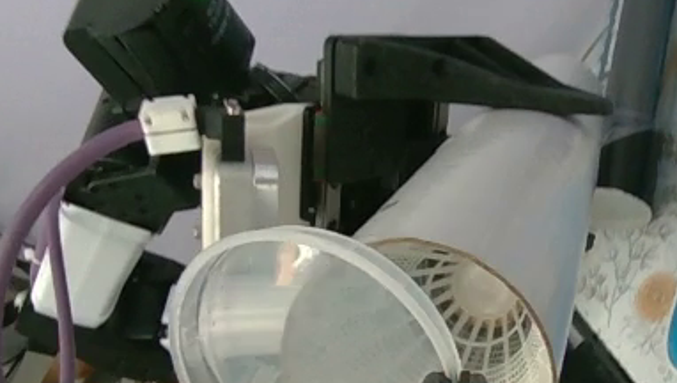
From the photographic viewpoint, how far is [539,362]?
171 mm

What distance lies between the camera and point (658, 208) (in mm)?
582

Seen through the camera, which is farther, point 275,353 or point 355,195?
point 355,195

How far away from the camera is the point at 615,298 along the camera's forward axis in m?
0.58

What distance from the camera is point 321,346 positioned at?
6.18 inches

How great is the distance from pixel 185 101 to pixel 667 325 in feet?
1.29

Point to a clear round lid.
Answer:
[296,359]

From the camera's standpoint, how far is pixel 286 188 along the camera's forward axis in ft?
1.07

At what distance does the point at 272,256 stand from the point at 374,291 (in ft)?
0.07

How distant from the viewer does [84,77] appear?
0.78m

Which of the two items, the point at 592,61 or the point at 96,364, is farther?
the point at 592,61

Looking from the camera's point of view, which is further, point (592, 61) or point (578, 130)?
point (592, 61)

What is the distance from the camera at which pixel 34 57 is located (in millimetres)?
760

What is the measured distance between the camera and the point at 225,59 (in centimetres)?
37.0

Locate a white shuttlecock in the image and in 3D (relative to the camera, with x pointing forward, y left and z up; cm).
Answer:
(482,318), at (18.2, -3.5, -3.1)

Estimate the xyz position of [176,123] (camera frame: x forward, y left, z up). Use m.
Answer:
(0.289, 0.056, 0.023)

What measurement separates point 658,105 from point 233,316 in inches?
22.46

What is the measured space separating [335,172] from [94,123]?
0.557 feet

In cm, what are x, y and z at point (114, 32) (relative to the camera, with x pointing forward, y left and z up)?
(34.8, 9.1, 6.5)
